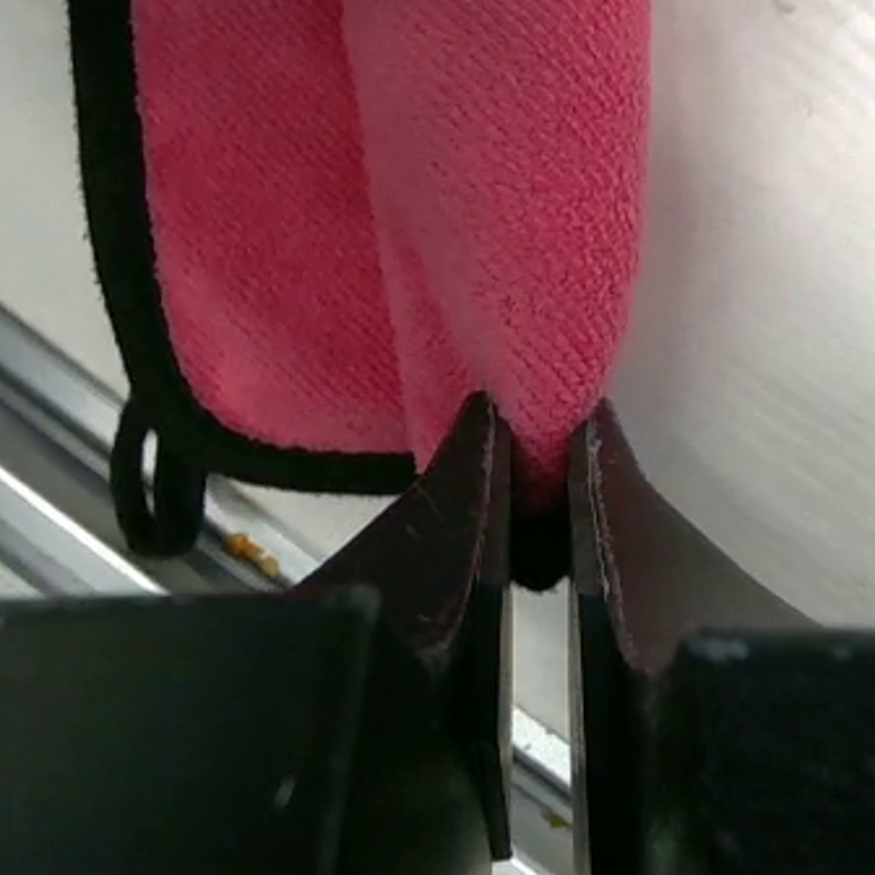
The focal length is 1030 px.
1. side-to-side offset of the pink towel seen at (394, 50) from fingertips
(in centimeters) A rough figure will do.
About 2 centimeters to the left, I think.
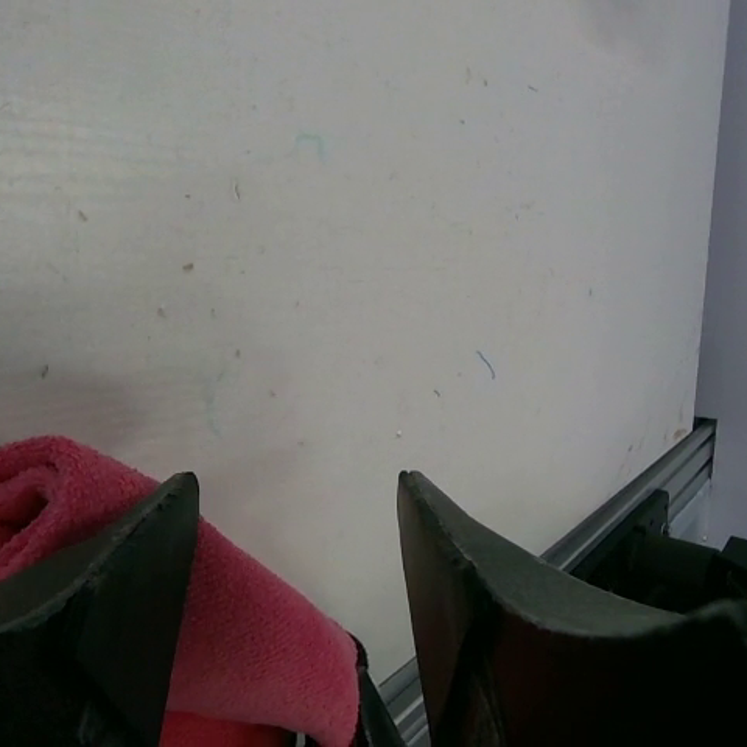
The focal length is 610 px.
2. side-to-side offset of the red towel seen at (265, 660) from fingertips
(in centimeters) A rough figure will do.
About 1 centimeter to the left, I think.
